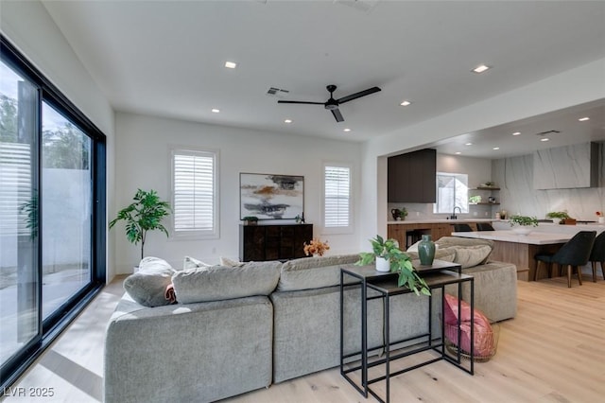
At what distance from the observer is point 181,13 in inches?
96.7

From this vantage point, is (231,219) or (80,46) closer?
(80,46)

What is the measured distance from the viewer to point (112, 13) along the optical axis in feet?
8.06

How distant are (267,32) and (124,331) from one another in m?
2.63

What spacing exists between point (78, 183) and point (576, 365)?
540cm

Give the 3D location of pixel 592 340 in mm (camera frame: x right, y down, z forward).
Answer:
(2720, 1300, 2736)

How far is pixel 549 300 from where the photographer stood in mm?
3869

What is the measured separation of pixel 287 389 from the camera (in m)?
2.00

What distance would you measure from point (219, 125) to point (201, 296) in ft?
15.1

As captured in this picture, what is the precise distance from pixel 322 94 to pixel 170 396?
3.81m

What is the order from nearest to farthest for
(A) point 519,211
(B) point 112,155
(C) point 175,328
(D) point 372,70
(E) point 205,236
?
(C) point 175,328 → (D) point 372,70 → (B) point 112,155 → (E) point 205,236 → (A) point 519,211

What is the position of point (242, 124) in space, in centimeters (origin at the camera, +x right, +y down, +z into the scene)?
(-119, -152, 576)

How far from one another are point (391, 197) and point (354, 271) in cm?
546

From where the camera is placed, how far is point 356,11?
7.95 feet

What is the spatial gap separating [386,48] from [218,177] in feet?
13.0

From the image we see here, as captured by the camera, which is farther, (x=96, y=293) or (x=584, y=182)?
(x=584, y=182)

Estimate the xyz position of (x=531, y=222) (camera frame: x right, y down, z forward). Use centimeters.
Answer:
(409, 38, 520)

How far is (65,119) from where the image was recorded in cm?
325

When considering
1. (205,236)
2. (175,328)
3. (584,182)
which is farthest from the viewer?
(584,182)

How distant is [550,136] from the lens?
247 inches

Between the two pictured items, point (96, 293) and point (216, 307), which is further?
point (96, 293)

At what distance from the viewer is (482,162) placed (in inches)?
358

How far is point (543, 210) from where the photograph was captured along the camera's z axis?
7.98m
